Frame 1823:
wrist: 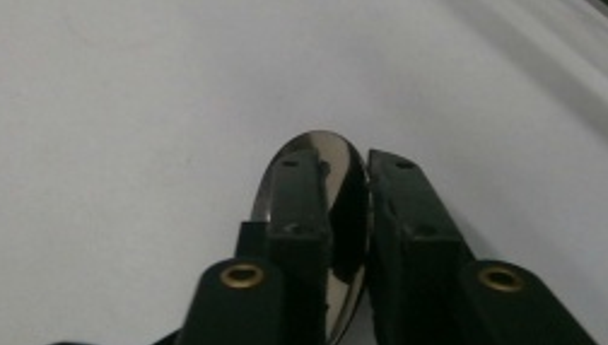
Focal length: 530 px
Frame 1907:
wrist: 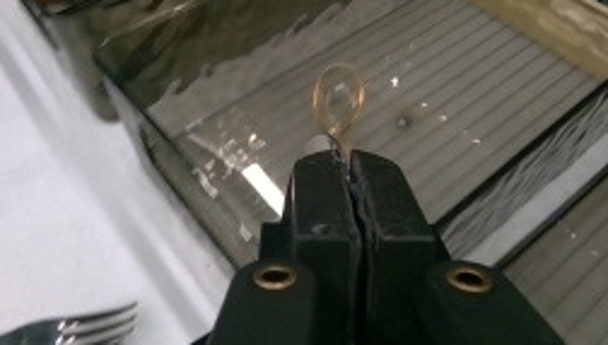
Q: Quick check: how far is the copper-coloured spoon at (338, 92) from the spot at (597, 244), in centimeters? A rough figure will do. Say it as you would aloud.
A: fifteen centimetres
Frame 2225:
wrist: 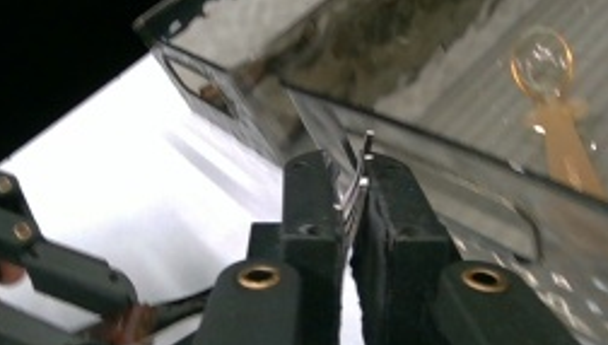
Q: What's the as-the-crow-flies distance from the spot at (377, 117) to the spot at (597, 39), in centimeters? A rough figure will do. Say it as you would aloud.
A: seventeen centimetres
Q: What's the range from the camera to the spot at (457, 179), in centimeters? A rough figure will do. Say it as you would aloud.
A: seventeen centimetres
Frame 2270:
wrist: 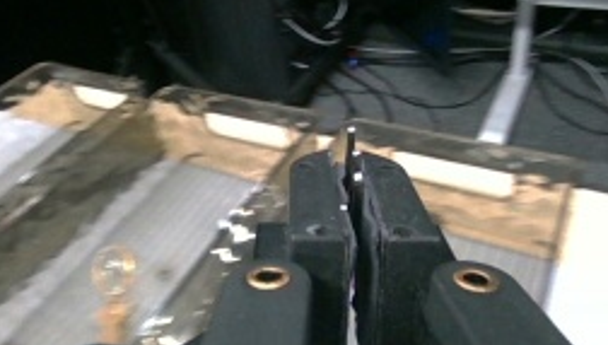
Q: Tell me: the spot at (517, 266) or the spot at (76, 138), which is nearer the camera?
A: the spot at (517, 266)
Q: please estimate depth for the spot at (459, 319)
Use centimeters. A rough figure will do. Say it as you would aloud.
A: six centimetres
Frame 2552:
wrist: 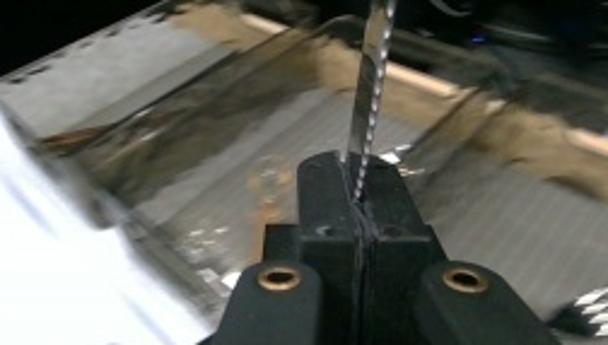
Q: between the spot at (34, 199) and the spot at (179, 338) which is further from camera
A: the spot at (34, 199)
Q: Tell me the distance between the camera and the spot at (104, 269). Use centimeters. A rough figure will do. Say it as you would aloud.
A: thirty-eight centimetres
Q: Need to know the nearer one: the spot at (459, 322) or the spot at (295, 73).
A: the spot at (459, 322)
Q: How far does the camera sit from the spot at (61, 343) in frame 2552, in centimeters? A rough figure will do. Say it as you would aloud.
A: thirty-four centimetres
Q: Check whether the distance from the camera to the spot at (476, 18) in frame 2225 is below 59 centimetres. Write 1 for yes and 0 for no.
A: 1
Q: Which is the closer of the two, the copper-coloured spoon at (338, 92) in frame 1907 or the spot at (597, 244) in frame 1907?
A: the spot at (597, 244) in frame 1907
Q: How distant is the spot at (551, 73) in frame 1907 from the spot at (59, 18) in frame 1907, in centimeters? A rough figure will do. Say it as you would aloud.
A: twenty-seven centimetres
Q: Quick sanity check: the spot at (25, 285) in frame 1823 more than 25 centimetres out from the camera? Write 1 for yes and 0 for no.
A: 0
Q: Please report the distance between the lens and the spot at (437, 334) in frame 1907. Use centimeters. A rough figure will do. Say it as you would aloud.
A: seven centimetres
